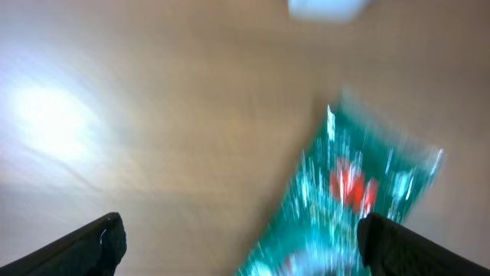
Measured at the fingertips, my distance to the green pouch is twenty centimetres.
